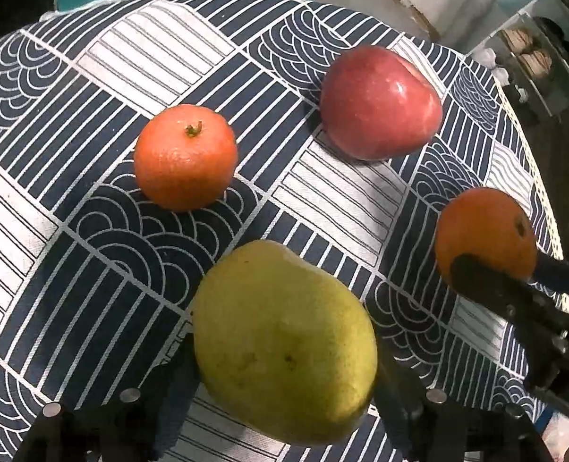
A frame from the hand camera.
Operator: depth from camera for point [479, 379]
Robot: about 6.3in
Operator: Is the pear at [283, 349] out past 5.8in from the camera? (Y/N)
Robot: N
Operator: Tell me: point [428, 320] or point [485, 83], which is nearer the camera?
Robot: point [428, 320]
Operator: Which is closest to the camera between point [151, 73] and point [243, 342]?
Robot: point [243, 342]
Operator: Tell me the distance between the camera and point [361, 166].
Robot: about 7.0in
Operator: what depth is point [309, 25] at
Robot: about 6.9in
Operator: Based on this photo, what's the distance between point [309, 25] and the pear at [283, 349]?
Robot: about 8.4in
